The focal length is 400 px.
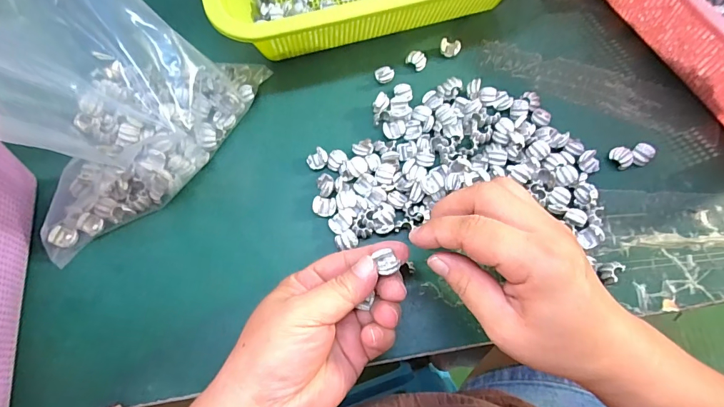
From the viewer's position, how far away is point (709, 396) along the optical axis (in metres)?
0.193

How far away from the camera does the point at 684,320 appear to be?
38.01 inches

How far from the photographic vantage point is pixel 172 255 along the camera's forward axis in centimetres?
29.6

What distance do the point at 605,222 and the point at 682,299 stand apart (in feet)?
0.230

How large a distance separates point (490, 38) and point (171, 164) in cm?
29.0

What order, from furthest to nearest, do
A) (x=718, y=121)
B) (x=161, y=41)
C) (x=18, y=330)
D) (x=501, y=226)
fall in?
(x=718, y=121)
(x=18, y=330)
(x=161, y=41)
(x=501, y=226)

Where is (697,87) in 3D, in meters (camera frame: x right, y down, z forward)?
(0.265, -0.092, 0.313)

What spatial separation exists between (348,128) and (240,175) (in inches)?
3.74

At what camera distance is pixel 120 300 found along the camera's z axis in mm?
285

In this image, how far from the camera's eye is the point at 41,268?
29.1 centimetres

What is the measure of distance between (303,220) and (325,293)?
3.72 inches

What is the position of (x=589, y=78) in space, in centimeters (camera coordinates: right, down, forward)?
(19.3, -10.6, 33.7)

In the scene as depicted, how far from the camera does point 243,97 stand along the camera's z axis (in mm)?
324

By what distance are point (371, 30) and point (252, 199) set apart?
0.588 feet

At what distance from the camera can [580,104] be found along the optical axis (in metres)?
0.329

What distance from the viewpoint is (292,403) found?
20.7cm

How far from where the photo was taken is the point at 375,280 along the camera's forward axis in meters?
0.229

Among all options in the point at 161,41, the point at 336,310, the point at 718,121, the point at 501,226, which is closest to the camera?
the point at 501,226

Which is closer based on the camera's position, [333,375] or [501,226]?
[501,226]

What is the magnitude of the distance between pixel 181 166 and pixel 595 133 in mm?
329

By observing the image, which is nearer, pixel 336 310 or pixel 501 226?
pixel 501 226

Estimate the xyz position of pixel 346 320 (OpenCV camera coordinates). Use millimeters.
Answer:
(-10, 72, 246)

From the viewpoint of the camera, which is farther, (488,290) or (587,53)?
(587,53)
